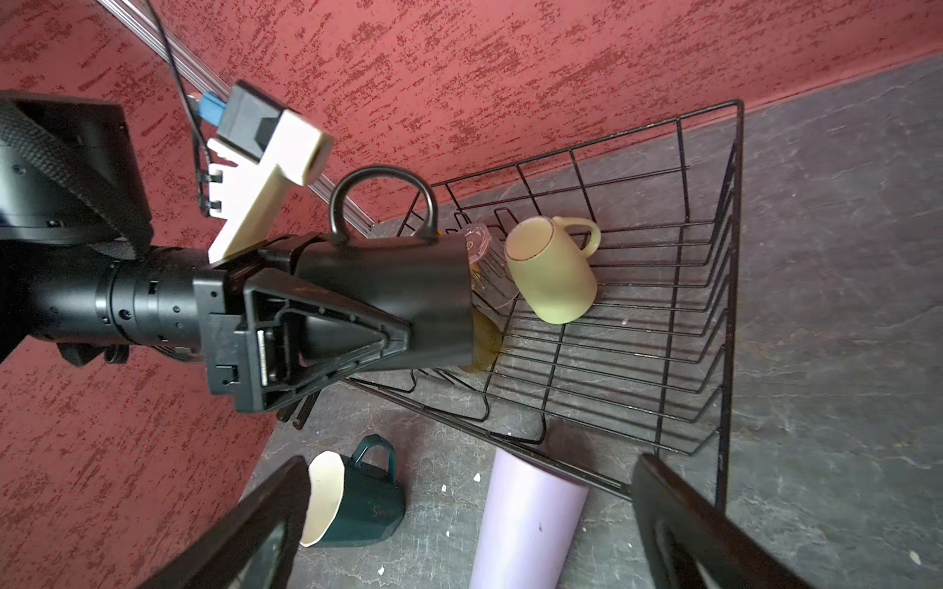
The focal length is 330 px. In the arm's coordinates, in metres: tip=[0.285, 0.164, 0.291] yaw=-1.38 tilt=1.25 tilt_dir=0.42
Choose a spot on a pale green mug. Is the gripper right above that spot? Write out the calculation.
Pale green mug: pixel (553, 270)
Spot straight below the gripper: (661, 558)
Gap right in the picture ~ -0.006 m
Gap up in the picture ~ 0.211 m
Picture right, in the arm's axes = (cos(yaw), sin(yaw)) = (cos(-1.38), sin(-1.38)) = (0.190, -0.982)
Picture up, in the arm's axes = (-sin(yaw), cos(yaw)) = (0.982, 0.190)
Move = gap right * picture right + gap up * picture up = -0.006 * (0.190, -0.982) + 0.211 * (0.982, 0.190) = (0.206, 0.046) m
New position = tip + move = (0.285, 0.164) + (0.206, 0.046) = (0.491, 0.210) m
Length of the move = sqrt(0.206**2 + 0.046**2) = 0.211 m
Lined up (within 0.02 m)? 0.211 >= 0.02, so no
